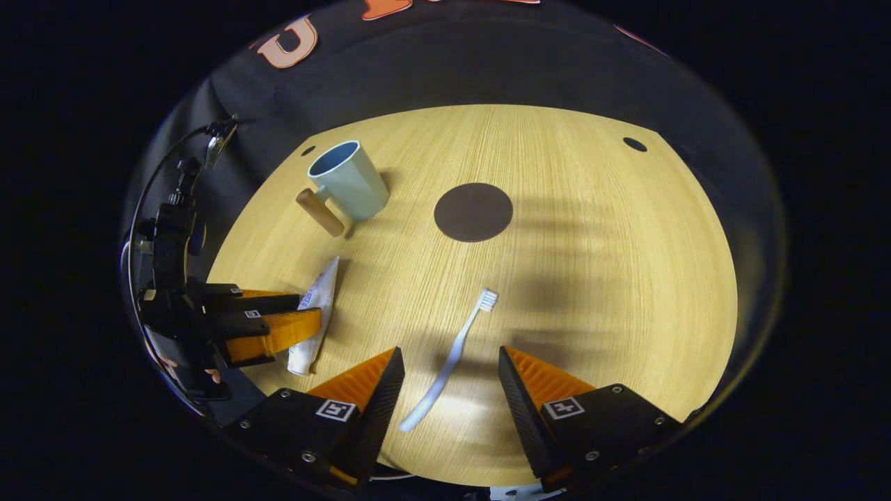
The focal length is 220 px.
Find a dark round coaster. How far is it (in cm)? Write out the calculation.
Pixel: (475, 207)
Edge pixels: (434, 212), (511, 212)
Apparent span = 511 - 434 = 77 px
True span ~ 8.2 cm
Distance from the camera = focal length * true span / apparent span = 220 * 8.2 / 77 = 23.4 cm
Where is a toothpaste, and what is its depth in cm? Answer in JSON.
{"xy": [320, 294], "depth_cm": 19.7}
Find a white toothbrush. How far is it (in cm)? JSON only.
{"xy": [487, 300], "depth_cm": 17.5}
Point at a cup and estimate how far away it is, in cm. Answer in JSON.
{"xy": [344, 176], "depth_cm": 19.1}
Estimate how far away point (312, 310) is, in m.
0.176
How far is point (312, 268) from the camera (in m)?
0.235
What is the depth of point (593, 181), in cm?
22.4
